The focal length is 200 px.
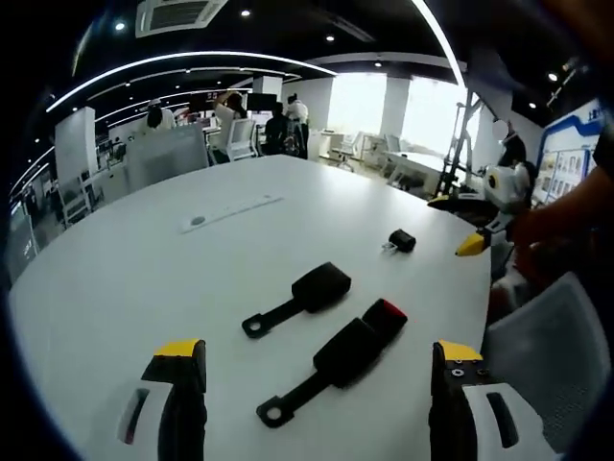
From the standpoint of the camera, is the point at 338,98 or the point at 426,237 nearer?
the point at 426,237

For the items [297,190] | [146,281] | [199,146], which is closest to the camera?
[146,281]

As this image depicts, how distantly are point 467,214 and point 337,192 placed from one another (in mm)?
422

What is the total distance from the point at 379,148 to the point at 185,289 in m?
5.228

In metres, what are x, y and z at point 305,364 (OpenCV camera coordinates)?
(-0.013, 0.136, 0.203)

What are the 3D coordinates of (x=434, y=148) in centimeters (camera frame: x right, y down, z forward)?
(280.9, -231.4, 389.3)

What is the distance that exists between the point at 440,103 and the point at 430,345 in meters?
5.398

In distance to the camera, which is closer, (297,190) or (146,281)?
(146,281)

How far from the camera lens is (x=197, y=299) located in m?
0.257

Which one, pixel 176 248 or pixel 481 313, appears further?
pixel 176 248

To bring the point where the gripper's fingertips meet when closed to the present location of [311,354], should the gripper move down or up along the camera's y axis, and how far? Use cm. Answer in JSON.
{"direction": "down", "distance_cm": 7.0}

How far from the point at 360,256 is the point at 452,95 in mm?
5365

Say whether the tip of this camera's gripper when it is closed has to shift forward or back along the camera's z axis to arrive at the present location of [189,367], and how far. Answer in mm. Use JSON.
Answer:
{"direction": "back", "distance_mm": 50}

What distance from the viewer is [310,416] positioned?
152 millimetres

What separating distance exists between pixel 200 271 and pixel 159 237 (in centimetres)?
18.5

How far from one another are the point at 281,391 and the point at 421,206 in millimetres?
685

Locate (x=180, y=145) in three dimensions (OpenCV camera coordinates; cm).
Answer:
(-68.6, -50.1, 76.5)

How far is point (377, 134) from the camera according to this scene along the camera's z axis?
15.200 feet

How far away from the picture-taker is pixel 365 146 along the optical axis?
188.85 inches

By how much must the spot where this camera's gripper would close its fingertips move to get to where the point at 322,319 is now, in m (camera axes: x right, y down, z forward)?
(0.004, 0.040, 0.142)

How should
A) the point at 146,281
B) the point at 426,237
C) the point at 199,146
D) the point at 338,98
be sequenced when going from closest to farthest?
the point at 146,281 < the point at 426,237 < the point at 199,146 < the point at 338,98

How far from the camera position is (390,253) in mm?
393

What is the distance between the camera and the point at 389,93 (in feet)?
12.917

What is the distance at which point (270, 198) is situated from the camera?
1.835 ft

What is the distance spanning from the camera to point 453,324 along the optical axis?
25.0 centimetres

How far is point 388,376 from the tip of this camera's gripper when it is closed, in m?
0.146

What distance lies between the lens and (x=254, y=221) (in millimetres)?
450
